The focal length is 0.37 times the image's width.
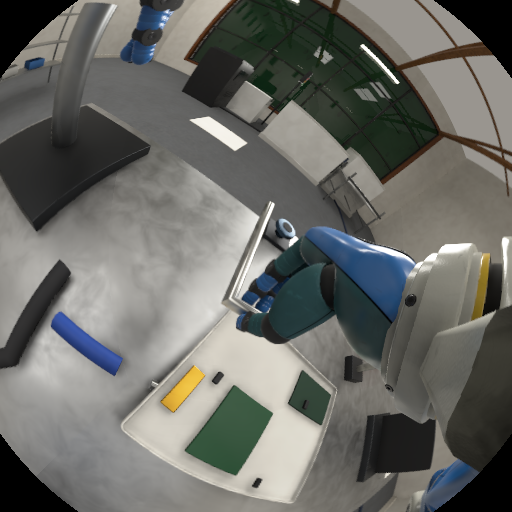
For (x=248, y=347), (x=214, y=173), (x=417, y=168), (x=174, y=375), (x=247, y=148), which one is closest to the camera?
(x=174, y=375)

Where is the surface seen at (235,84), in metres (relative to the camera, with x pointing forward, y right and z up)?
(3.193, -0.498, 4.164)

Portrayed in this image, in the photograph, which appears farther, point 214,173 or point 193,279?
point 214,173

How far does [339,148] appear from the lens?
3747 mm

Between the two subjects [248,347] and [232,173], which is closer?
[248,347]

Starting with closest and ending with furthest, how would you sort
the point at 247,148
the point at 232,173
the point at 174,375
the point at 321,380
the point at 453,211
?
the point at 174,375, the point at 321,380, the point at 232,173, the point at 247,148, the point at 453,211

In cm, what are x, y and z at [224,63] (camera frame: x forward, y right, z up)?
(249.1, -68.4, 417.8)

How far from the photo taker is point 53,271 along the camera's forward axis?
0.15m

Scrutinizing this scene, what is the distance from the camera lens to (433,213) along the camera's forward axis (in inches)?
184.34

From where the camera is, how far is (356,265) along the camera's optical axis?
6.7 cm

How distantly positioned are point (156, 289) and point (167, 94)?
14.429 feet

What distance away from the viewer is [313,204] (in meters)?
3.63

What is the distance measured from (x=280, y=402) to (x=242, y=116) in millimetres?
5718

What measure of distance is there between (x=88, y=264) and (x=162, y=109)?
331.3 centimetres

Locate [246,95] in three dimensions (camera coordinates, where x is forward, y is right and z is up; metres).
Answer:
(3.736, -0.255, 4.301)

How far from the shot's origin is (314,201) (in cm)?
378.7

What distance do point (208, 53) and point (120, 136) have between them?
468.0cm

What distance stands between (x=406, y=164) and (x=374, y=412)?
8.28 m

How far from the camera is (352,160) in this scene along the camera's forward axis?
13.831 feet

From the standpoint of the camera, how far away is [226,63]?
2489mm

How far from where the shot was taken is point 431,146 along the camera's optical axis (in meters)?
4.09

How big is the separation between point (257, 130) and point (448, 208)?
7151 millimetres

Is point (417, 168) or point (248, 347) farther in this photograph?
point (417, 168)
